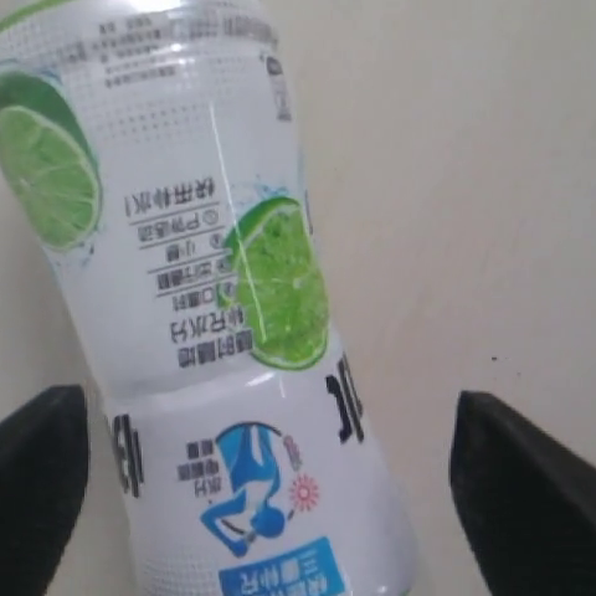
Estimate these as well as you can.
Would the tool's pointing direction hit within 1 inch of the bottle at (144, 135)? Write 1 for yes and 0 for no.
0

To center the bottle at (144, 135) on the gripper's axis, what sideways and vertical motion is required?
0.026 metres to the left; 0.055 metres up

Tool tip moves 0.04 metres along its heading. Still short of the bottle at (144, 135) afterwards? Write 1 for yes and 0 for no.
0

